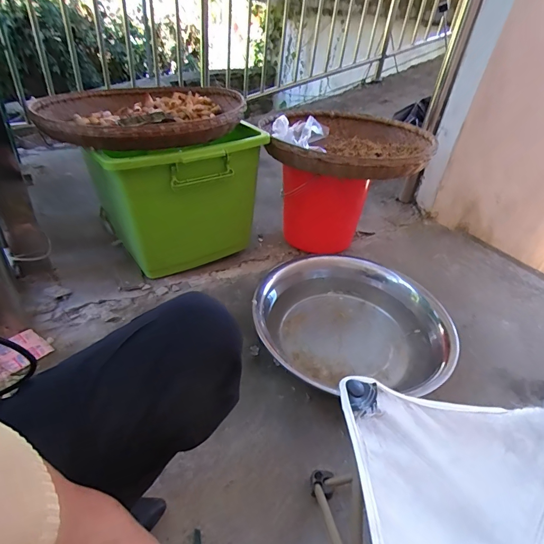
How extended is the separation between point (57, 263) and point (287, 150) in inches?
28.80

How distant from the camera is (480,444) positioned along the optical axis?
49.3 centimetres

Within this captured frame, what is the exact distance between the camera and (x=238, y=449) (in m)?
0.69

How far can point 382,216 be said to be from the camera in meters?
1.45

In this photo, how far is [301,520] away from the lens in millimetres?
606

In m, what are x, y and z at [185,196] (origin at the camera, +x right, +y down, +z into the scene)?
(-0.214, -0.186, 0.910)

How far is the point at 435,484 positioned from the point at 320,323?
0.50m

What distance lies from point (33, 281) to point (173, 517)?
2.290ft

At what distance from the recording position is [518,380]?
89.1 cm

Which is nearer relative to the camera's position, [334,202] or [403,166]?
[403,166]

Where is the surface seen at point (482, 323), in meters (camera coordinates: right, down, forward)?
(0.599, 0.147, 1.050)

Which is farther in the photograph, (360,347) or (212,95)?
(212,95)

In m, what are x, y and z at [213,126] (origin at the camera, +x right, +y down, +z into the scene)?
(-0.136, -0.339, 0.860)

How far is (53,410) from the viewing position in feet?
1.25

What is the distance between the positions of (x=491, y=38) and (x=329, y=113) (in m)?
0.53

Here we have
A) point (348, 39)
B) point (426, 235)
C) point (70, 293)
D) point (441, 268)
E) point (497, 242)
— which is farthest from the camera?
point (348, 39)

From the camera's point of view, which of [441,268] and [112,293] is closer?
[112,293]

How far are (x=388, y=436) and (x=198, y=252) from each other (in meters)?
0.74

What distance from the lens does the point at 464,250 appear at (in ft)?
4.38

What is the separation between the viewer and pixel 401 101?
235.7cm

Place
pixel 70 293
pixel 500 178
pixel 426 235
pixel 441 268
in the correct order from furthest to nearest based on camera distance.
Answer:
1. pixel 500 178
2. pixel 426 235
3. pixel 441 268
4. pixel 70 293

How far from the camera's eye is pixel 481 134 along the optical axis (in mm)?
1405

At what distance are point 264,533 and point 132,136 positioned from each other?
77.6cm
